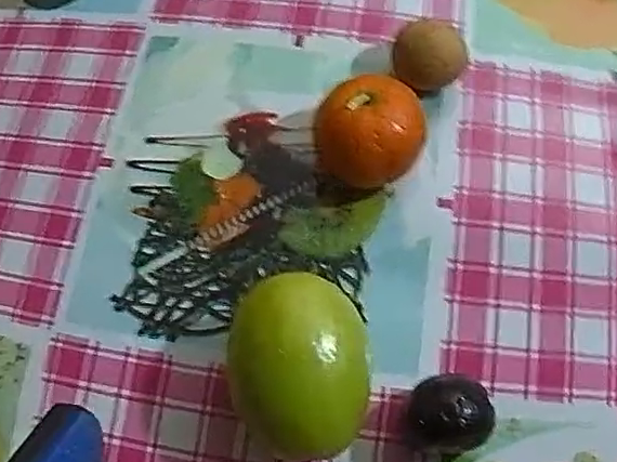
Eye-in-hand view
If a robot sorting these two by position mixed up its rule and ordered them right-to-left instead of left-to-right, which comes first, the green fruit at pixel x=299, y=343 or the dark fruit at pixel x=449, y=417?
the dark fruit
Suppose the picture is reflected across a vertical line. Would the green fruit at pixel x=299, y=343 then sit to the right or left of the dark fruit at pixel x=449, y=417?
right
